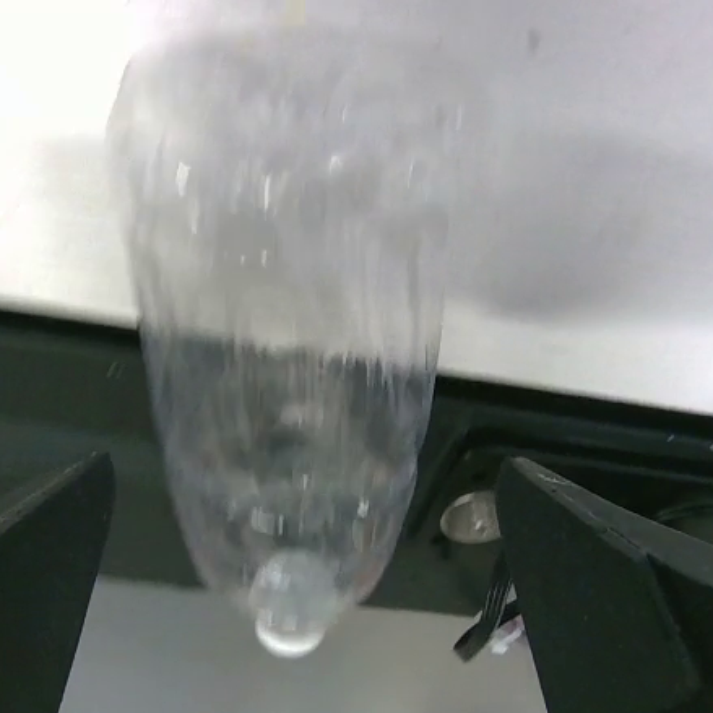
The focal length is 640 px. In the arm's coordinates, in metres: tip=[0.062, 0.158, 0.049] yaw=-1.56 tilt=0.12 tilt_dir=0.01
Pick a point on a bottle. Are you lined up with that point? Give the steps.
Bottle: at (291, 163)
Spot straight below the gripper: (304, 361)
Error right in the image ≈ -0.002 m
Error up in the image ≈ 0.051 m
Image right, in the arm's axes = (cos(yaw), sin(yaw)) = (cos(-1.56), sin(-1.56)) = (0.011, -1.000)
Image up, in the arm's axes = (-sin(yaw), cos(yaw)) = (1.000, 0.011)
Move = error right × image right + error up × image up = -0.002 × (0.011, -1.000) + 0.051 × (1.000, 0.011) = (0.051, 0.003) m
Target = tip + move = (0.062, 0.158) + (0.051, 0.003) = (0.113, 0.161) m
Distance to move = √(0.051² + 0.003²) = 0.051 m
Lined up (within 0.02 m)? 0.051 ≥ 0.02, so no
